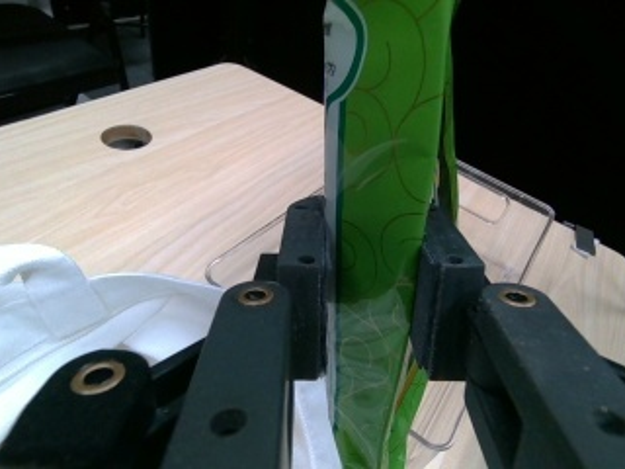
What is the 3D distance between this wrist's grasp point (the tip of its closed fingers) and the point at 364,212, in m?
0.03

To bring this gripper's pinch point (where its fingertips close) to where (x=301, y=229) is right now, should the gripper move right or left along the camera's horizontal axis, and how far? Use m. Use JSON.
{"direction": "left", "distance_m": 0.018}

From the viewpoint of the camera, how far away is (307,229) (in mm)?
97

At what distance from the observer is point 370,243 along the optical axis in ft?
0.29

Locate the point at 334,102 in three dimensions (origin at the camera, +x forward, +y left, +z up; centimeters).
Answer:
(7.8, -0.4, 2.4)

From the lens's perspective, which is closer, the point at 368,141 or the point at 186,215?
the point at 368,141

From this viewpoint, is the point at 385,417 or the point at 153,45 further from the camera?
the point at 153,45

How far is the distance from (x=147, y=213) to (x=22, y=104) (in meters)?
0.77

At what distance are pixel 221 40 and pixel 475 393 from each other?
156.3cm

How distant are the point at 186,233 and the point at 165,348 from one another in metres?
0.16

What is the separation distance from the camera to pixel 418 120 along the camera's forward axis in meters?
0.08

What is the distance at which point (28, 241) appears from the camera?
33.5 centimetres

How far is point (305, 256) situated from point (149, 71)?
1.95 m

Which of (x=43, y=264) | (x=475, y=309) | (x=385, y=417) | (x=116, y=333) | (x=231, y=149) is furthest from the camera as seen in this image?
(x=231, y=149)

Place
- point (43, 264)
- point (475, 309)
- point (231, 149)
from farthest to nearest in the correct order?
point (231, 149), point (43, 264), point (475, 309)

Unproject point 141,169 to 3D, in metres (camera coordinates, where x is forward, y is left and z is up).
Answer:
(0.422, 0.166, 0.064)

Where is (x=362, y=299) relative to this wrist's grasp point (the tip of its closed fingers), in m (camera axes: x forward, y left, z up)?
(-0.021, 0.004, -0.007)

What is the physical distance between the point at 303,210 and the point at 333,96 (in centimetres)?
3.6

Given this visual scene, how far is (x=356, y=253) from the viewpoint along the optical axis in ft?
0.29

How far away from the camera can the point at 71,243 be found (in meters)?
0.34

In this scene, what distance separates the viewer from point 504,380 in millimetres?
63

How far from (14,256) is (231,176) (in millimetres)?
273

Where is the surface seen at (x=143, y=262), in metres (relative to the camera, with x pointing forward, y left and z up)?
(0.339, 0.132, -0.022)

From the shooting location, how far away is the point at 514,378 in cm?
6.0

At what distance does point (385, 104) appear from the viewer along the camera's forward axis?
0.08 meters

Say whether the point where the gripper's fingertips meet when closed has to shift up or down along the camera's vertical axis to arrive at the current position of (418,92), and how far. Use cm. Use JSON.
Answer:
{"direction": "up", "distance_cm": 3.3}

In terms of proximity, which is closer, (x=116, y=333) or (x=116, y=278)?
(x=116, y=278)
